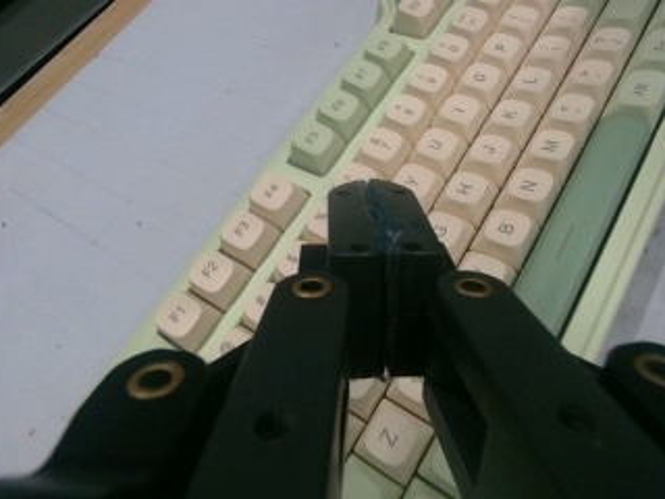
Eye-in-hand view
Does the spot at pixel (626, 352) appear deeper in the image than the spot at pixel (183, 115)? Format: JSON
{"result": false}
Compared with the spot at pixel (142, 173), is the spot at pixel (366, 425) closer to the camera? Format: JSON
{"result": true}
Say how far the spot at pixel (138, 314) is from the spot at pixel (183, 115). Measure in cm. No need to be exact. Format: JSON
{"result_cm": 13}
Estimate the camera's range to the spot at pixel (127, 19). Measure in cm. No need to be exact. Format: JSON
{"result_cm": 38}
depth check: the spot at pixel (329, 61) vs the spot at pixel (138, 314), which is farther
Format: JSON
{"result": "spot at pixel (329, 61)"}
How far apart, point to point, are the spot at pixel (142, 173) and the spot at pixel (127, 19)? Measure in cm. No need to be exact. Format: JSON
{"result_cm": 20}
